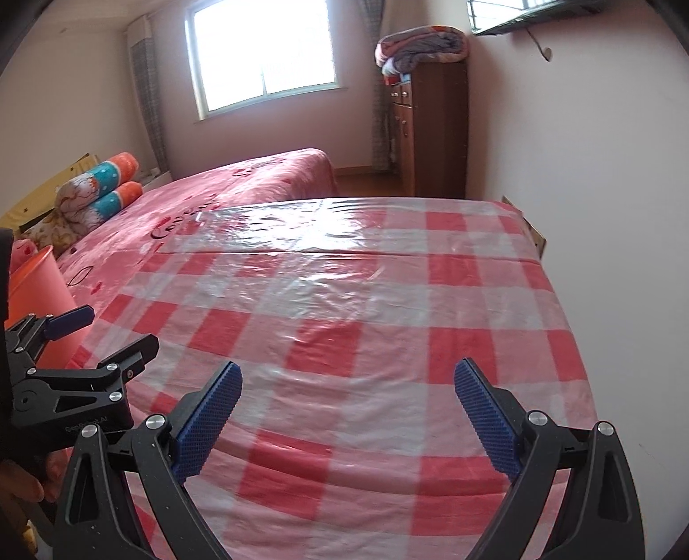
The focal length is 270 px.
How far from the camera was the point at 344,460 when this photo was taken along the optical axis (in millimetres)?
147

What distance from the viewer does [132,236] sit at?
830 mm

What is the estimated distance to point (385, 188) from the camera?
205.0cm

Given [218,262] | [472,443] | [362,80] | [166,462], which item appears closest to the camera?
[166,462]

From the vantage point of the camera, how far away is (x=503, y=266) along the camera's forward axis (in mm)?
269

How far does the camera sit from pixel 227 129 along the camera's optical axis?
2225 mm

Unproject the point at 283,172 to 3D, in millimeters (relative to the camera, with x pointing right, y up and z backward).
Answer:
(-252, 444, -1050)

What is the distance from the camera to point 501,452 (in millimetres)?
62

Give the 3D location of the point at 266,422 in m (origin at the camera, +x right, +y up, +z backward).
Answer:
(-0.057, -0.102, -0.173)

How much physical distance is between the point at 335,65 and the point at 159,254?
2.334 m

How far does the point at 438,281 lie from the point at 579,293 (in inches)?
22.31

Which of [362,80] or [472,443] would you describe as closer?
[472,443]

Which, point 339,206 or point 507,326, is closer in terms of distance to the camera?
point 507,326

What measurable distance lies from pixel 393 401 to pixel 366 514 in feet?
0.271

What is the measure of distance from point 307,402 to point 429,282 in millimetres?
165

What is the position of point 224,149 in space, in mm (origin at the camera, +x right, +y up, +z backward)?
(-1200, 1303, -2336)

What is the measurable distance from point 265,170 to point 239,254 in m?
0.924

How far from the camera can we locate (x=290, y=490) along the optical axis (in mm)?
132

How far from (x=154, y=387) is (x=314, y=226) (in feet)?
0.957

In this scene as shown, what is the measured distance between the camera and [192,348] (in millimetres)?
235

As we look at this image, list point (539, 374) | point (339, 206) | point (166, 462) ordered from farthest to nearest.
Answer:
point (339, 206)
point (539, 374)
point (166, 462)

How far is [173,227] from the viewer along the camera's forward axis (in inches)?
30.38

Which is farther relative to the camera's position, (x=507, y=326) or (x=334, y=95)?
(x=334, y=95)
